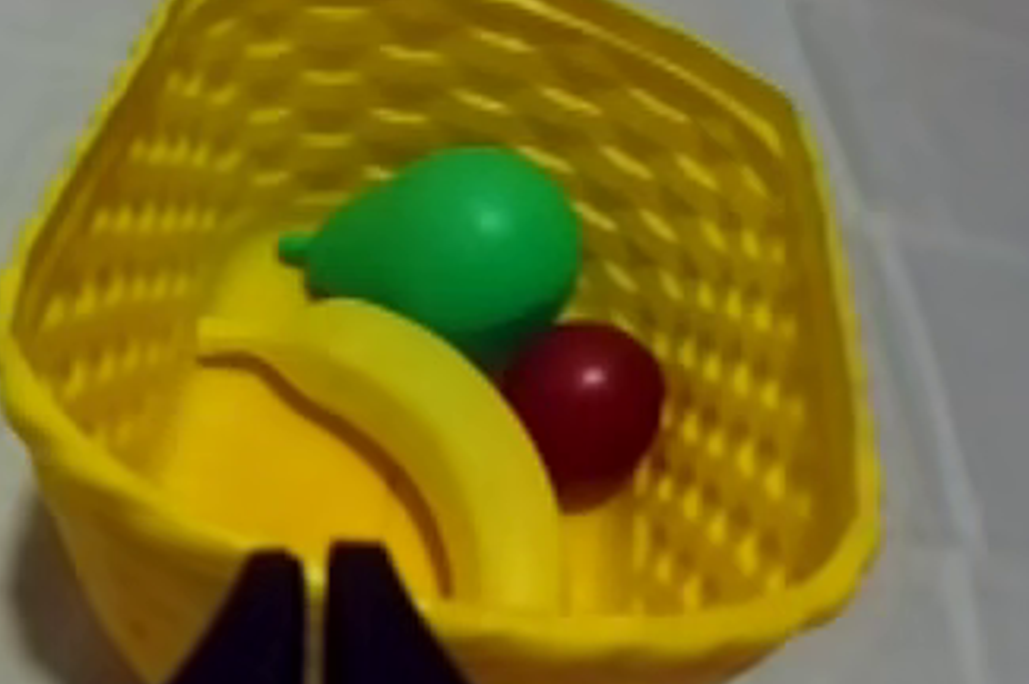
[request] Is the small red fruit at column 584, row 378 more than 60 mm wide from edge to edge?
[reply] no
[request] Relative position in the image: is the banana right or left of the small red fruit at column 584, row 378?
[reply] left
